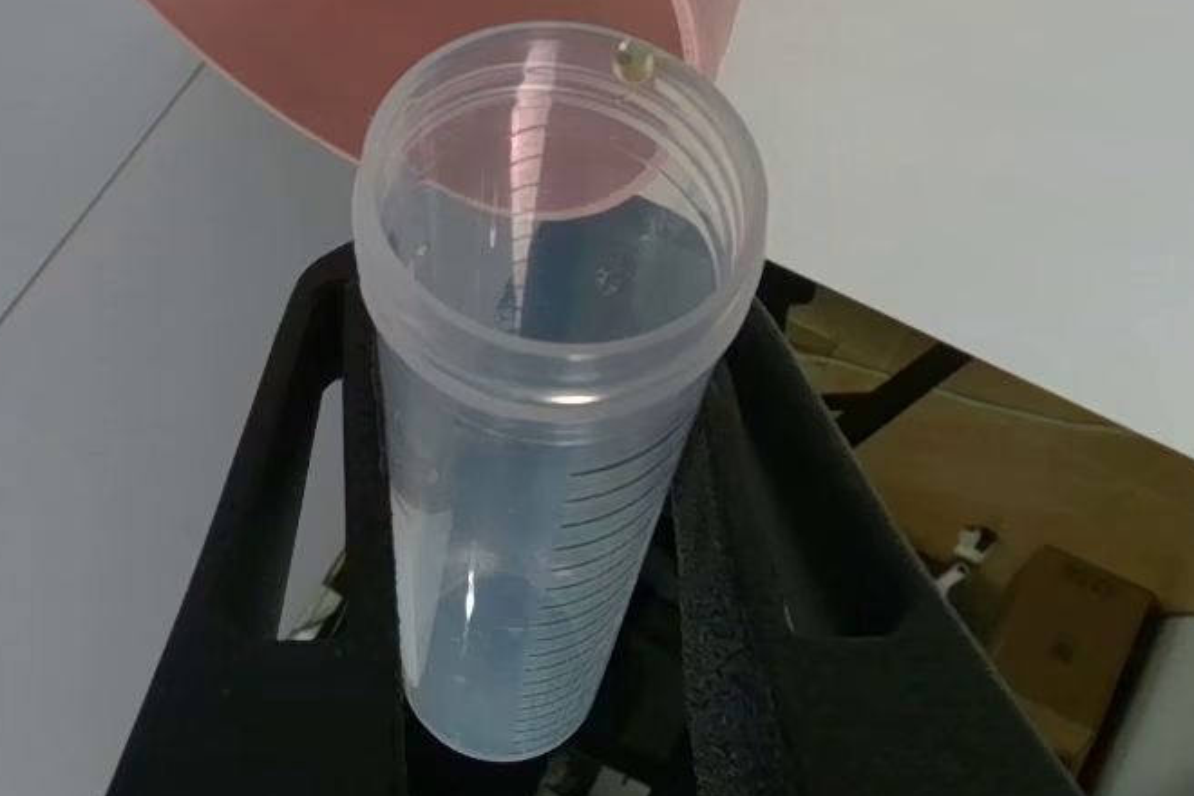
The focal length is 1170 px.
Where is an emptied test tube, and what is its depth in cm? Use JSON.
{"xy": [547, 398], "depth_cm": 9.7}
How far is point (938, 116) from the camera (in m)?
0.28
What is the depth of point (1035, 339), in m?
0.33
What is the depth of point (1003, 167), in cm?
27.6
